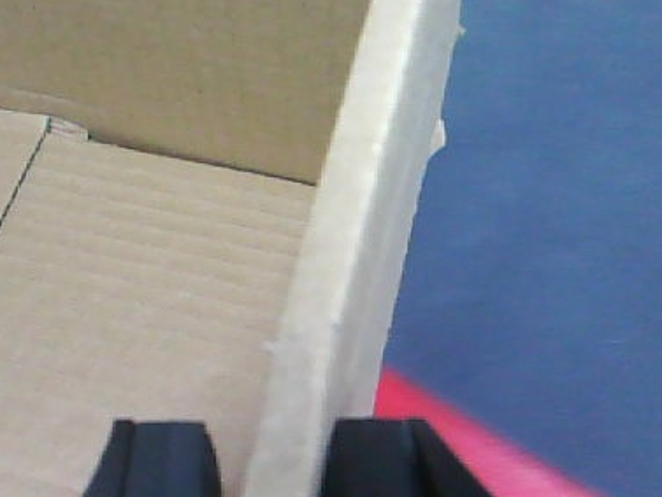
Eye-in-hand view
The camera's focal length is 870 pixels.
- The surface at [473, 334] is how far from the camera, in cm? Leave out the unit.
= 47.2
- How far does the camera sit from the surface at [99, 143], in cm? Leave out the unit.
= 34.4
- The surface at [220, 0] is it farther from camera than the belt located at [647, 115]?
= no
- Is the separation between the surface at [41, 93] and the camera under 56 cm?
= yes
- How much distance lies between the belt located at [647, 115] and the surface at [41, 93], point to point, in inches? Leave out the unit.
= 16.2
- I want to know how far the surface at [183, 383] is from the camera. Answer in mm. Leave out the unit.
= 295
